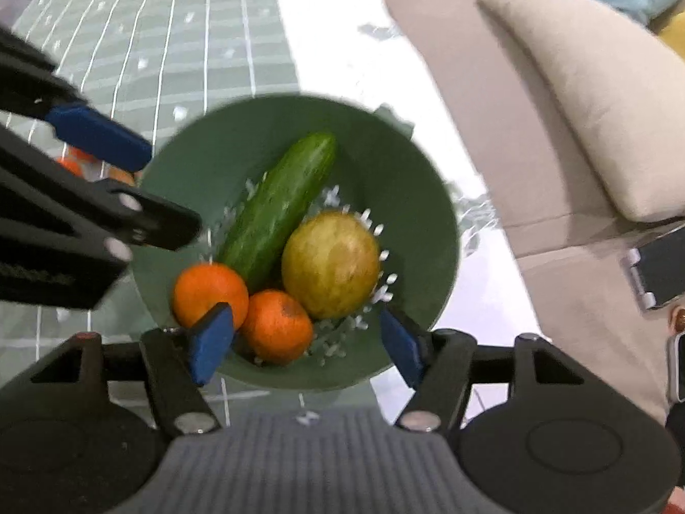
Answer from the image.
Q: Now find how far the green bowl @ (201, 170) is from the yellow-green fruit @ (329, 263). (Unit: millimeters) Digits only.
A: 112
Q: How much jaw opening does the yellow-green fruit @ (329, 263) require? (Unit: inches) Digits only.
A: 2.3
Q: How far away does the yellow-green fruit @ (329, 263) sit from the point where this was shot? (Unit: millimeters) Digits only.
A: 218
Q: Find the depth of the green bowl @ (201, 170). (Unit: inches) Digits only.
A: 10.2
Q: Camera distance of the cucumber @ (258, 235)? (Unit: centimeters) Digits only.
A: 23.9
